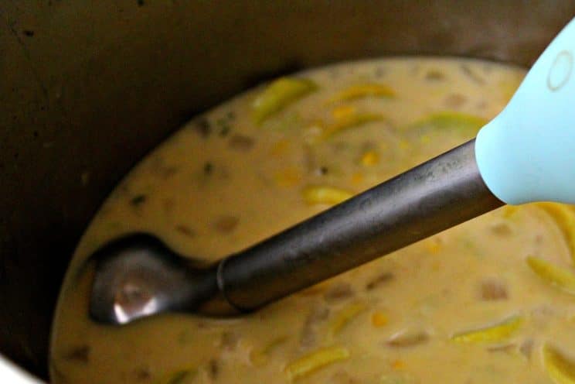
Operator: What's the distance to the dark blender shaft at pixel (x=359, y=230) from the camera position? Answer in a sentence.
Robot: In camera coordinates, the dark blender shaft at pixel (x=359, y=230) has a depth of 49.8 centimetres.
